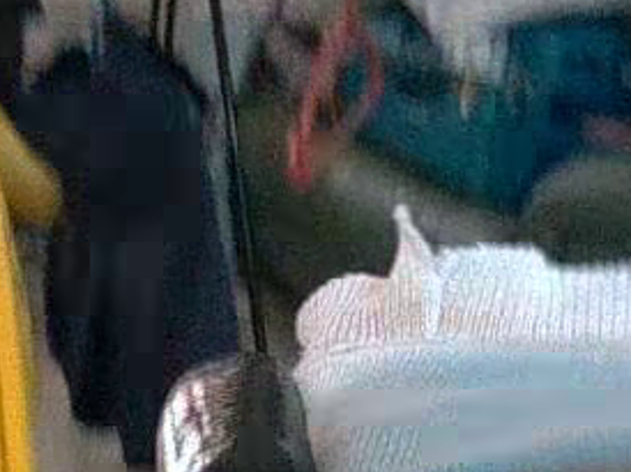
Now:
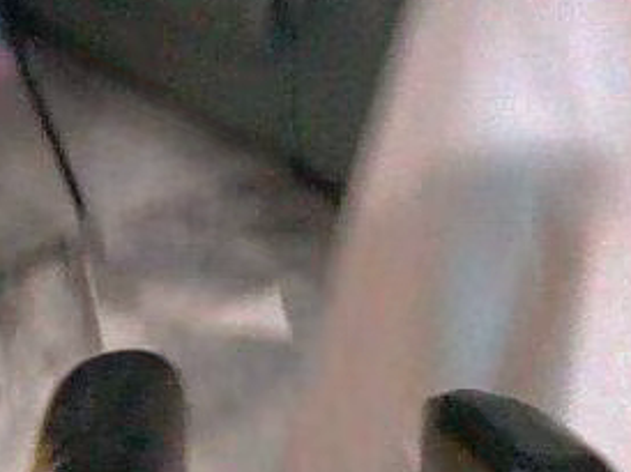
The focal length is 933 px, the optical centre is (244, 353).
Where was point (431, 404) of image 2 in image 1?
on the gripper
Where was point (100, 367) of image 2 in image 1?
on the gripper
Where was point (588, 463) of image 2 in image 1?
on the gripper
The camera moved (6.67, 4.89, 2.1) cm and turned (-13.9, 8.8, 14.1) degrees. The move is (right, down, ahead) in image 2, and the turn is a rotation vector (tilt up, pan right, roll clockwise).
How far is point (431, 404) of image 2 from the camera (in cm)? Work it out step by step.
In image 1: it moves with the camera, so can't triangulate
Depth by eye ≈ 9.8 cm
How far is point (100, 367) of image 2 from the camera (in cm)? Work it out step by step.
In image 1: it moves with the camera, so can't triangulate
Depth by eye ≈ 9.9 cm
